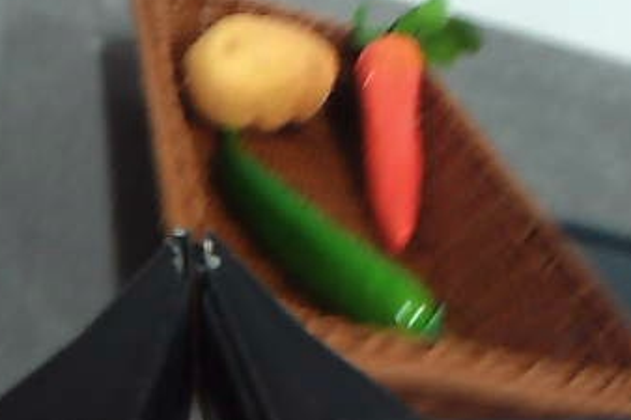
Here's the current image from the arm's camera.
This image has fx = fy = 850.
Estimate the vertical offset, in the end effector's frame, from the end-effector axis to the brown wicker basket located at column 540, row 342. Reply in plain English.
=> Move the gripper 153 millimeters down.
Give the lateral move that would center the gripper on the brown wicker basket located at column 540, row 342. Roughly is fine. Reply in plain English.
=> Just about 145 millimeters right.
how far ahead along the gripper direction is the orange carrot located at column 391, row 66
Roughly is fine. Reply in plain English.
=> That'd be 348 millimeters.
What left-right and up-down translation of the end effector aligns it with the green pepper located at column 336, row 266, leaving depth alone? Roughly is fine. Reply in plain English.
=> 58 millimeters right and 117 millimeters down, roughly.
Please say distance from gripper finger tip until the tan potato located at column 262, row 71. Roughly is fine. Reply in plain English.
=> Close to 314 millimeters.
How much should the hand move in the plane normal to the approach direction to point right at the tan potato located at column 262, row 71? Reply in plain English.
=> Shift 35 millimeters right and 74 millimeters down.
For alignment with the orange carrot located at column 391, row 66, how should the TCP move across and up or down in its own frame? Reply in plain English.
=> You'd move 113 millimeters right and 86 millimeters down.
